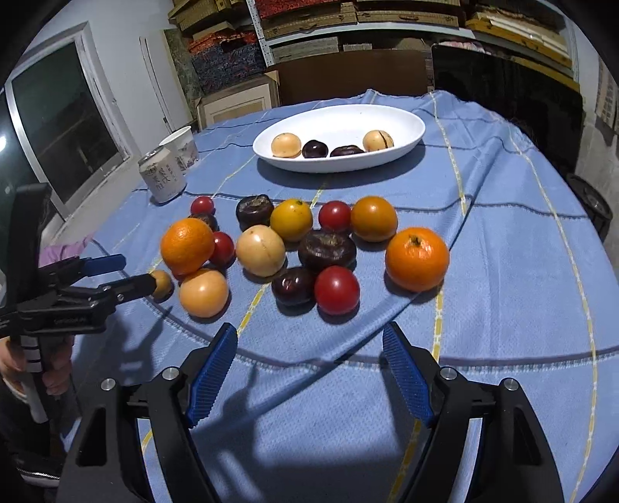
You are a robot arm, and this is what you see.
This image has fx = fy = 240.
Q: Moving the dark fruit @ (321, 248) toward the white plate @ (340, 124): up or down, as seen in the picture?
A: up
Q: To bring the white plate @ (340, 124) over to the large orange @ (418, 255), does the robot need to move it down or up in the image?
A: down
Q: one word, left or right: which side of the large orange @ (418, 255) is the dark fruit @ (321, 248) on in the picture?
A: left
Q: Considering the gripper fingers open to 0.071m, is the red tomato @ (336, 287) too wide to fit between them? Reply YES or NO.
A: NO
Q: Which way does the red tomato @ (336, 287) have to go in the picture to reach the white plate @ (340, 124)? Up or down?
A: up
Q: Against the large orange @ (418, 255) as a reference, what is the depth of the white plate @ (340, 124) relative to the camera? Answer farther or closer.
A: farther
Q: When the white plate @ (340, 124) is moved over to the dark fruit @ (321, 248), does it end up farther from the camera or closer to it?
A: closer
